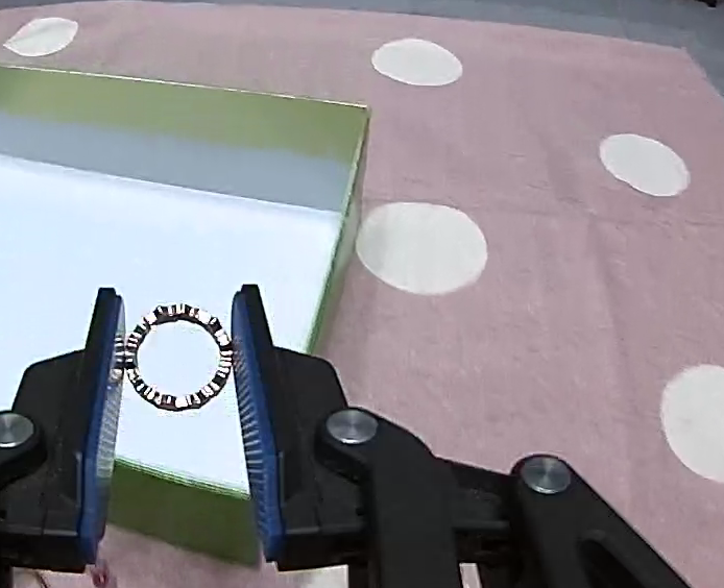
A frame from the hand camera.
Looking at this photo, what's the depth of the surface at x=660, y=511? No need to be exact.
roughly 26 cm
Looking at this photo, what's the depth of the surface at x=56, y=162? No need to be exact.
roughly 36 cm
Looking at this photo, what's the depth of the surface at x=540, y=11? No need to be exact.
roughly 156 cm
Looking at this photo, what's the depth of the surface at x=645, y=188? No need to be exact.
roughly 40 cm
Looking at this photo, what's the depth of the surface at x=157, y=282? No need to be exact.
roughly 31 cm
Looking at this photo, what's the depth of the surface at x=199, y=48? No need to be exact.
roughly 47 cm
